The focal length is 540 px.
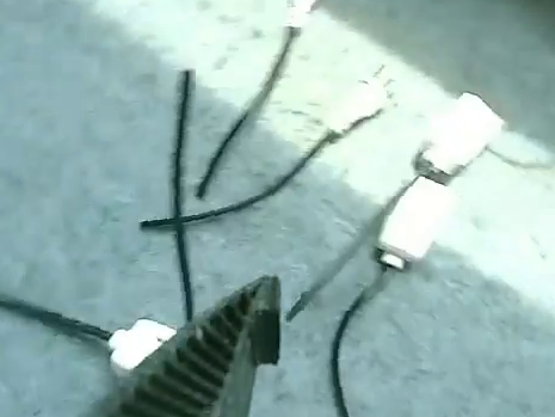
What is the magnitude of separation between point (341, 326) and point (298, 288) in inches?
1.32

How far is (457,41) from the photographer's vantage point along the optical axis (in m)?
0.349

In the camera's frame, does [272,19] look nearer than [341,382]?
No

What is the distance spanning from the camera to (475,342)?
31.7 cm

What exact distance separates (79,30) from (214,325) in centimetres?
28.1

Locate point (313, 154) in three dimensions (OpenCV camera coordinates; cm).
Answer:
(2.2, -3.3, 33.1)

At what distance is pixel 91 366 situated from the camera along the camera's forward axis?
0.307 m

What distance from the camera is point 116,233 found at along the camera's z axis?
31.9 cm

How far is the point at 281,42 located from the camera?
342mm

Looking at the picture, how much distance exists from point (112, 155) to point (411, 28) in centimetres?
20.6

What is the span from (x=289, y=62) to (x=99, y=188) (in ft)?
0.451

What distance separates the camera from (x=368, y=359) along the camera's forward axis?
0.313m

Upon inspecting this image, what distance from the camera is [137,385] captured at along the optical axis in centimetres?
9.3

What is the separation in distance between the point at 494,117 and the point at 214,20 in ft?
0.625

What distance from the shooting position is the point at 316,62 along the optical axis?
13.43 inches

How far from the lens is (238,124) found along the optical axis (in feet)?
1.088

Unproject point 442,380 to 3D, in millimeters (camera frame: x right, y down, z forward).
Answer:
(97, 101, 313)

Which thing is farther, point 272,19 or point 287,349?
point 272,19

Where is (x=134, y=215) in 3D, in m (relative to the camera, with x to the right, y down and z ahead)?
(-0.083, 0.004, 0.321)

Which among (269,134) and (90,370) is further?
(269,134)

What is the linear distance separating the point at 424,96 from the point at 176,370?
28.8cm
